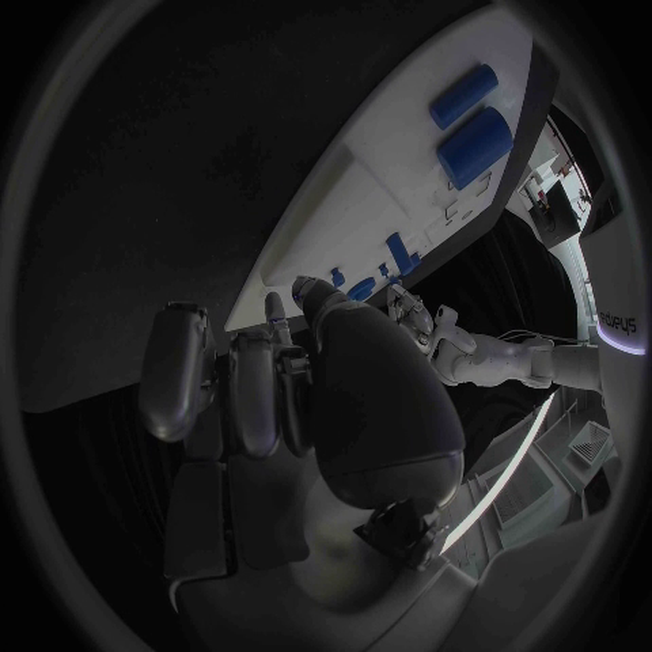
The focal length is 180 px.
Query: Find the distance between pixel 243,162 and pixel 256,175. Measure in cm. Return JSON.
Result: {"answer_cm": 1.1}
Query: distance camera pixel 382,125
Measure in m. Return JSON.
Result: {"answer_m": 0.077}
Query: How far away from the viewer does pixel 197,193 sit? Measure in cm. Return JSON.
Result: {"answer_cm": 7.4}
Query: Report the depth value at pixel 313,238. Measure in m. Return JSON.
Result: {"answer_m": 0.123}
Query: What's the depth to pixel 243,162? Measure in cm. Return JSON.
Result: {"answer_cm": 7.5}
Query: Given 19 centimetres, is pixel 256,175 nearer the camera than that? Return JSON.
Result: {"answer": true}
